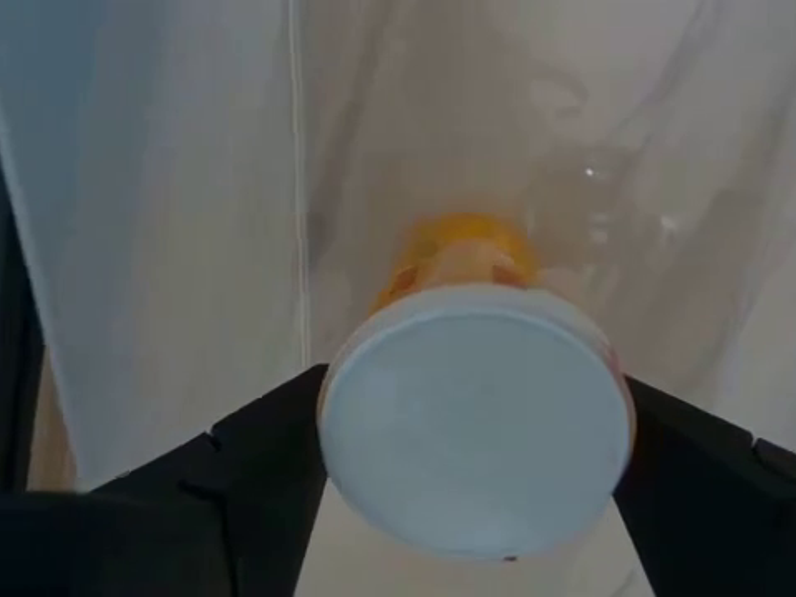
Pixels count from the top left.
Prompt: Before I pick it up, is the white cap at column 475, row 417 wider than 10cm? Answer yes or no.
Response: no

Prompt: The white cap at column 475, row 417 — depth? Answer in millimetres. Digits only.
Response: 77

